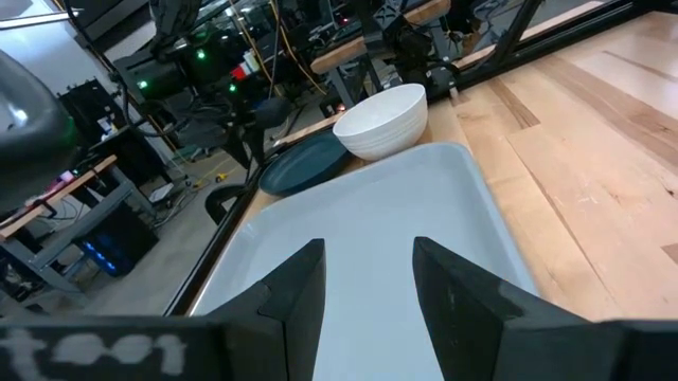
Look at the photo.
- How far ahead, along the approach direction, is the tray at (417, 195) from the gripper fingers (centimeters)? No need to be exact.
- In the gripper's forward direction, the gap from the tips to the tray at (417, 195) measures 30 cm.
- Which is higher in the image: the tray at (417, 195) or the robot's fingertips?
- In the image, the tray at (417, 195) appears higher than the robot's fingertips.
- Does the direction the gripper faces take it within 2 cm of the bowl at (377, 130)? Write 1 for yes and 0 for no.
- 0
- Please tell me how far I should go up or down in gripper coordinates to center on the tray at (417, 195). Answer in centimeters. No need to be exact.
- The TCP, moving up or down in the end effector's frame to center on the tray at (417, 195), needs to go 9 cm down.
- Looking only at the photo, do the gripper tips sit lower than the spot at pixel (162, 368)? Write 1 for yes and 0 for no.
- 0.
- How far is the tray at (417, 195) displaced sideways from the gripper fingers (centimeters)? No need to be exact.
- Taken left-right from the claw, the tray at (417, 195) is located 8 cm to the right.
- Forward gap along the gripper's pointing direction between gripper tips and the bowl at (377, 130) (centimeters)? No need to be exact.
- In the pointing direction, the distance still to close between the jaws and the bowl at (377, 130) is 38 cm.
